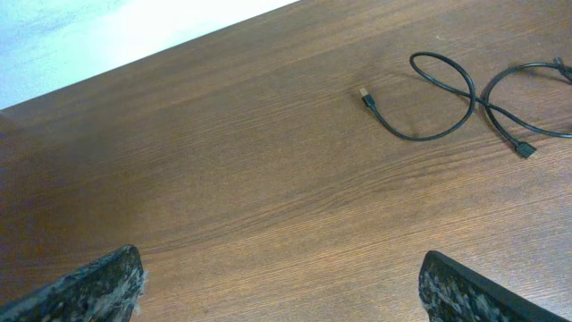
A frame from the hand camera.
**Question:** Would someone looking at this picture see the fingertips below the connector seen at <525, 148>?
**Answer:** Yes.

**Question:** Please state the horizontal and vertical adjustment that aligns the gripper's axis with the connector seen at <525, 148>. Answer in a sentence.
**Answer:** The gripper should go 32.6 cm right and 8.5 cm down.

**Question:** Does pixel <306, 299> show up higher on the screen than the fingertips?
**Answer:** No.

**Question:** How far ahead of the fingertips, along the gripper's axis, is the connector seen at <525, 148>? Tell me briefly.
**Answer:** Around 29.0 cm to go.

